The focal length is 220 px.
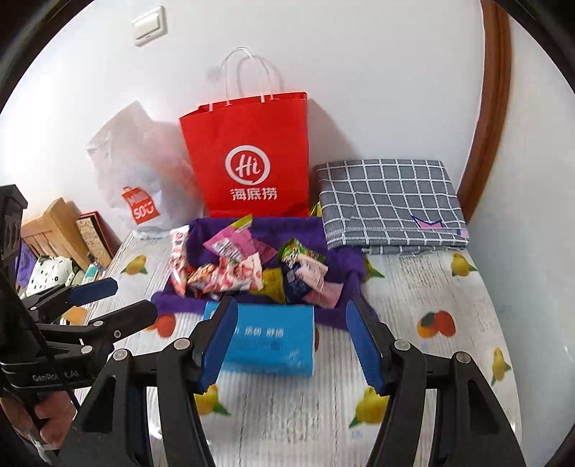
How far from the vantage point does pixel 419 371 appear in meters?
0.06

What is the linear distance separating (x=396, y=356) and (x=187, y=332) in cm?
35.0

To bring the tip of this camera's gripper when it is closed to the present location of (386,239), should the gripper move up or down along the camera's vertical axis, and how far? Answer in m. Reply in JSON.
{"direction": "up", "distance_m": 0.046}

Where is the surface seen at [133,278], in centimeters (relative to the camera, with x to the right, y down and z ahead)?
(-35.4, 7.7, 40.0)

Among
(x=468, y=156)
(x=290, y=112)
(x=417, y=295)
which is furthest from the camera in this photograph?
(x=468, y=156)

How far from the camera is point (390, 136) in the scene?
439 millimetres

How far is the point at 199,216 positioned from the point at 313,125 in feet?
1.10

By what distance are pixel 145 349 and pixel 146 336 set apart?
27mm

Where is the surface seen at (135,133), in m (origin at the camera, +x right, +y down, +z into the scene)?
(-0.298, -0.211, 0.303)

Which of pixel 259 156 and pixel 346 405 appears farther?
pixel 259 156

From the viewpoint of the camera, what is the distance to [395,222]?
404mm

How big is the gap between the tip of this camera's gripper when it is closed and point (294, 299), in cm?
22.3

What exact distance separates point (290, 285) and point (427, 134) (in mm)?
478

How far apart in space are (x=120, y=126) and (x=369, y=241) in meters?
0.51

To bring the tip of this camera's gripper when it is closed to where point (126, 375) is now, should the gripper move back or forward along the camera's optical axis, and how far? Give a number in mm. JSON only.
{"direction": "back", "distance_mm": 79}

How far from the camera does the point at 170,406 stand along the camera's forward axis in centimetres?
4.5

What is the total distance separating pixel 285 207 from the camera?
1.493 ft

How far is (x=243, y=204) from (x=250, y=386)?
1.142ft

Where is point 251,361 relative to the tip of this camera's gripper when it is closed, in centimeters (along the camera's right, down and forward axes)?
(-5.0, 10.7, 11.1)

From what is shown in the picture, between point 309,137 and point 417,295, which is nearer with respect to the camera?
point 417,295

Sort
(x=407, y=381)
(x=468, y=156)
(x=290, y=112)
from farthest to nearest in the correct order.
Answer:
(x=468, y=156), (x=290, y=112), (x=407, y=381)

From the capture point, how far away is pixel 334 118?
42.2 centimetres

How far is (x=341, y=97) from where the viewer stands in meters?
0.39

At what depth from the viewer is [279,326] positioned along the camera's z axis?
26.9cm

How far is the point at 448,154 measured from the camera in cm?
44.4

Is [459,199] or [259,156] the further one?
[459,199]

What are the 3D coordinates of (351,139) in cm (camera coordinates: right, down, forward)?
(13.6, -24.0, 45.7)
